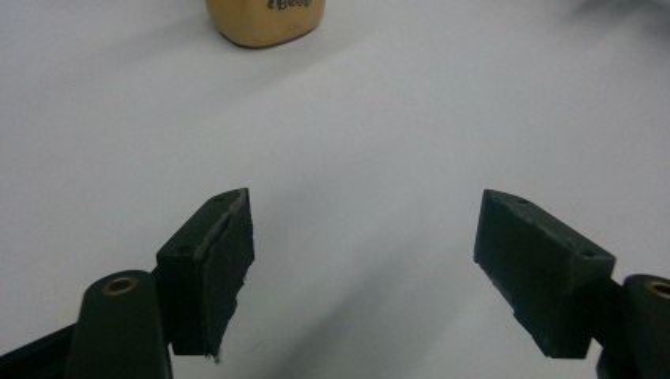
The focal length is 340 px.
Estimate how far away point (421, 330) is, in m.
0.15
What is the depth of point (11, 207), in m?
0.17
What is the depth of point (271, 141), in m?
0.20
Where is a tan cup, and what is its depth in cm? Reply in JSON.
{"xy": [256, 22], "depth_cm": 22.4}
